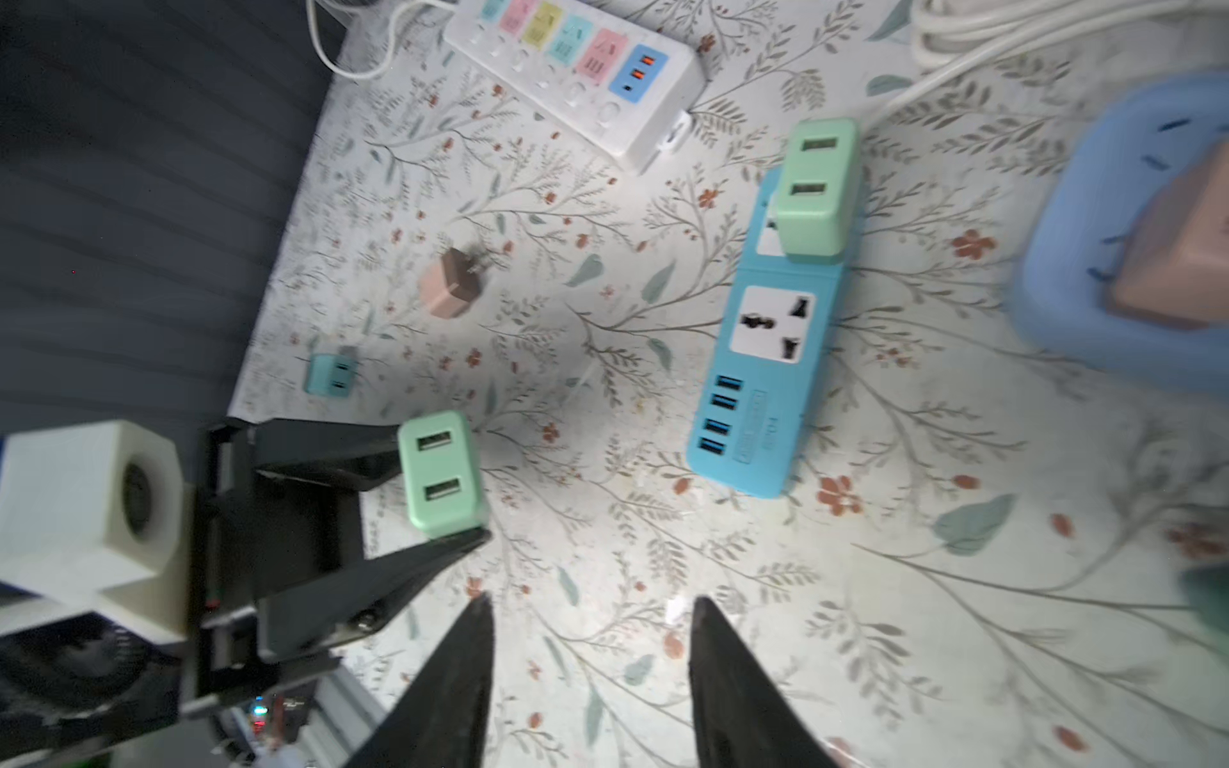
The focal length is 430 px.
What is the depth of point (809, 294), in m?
0.207
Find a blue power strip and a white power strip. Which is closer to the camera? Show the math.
Blue power strip: at (762, 385), depth: about 21.0 cm
White power strip: at (599, 73), depth: about 31.1 cm
Compare the depths: 21.0 < 31.1
Closer: blue power strip
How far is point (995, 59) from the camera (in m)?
0.206
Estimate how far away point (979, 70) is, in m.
0.214
